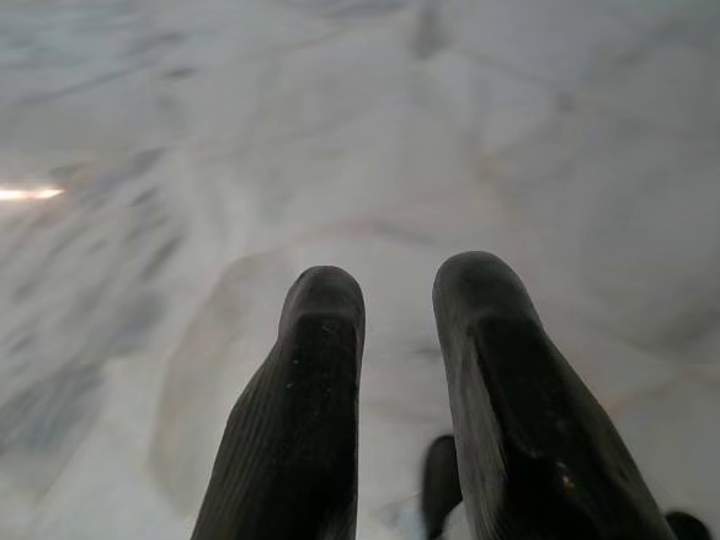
How far is the surface at (414, 518) located from the surface at (319, 38)? About 725mm
Give me the range from the camera to the surface at (699, 106). About 772mm
Work out how far the surface at (214, 161) is from the surface at (552, 70). About 554mm
What's the camera's distance to the surface at (214, 161)? About 782mm
Camera distance of the surface at (319, 38)? About 813mm
Guess how far the surface at (414, 518) is from the lens. About 607mm
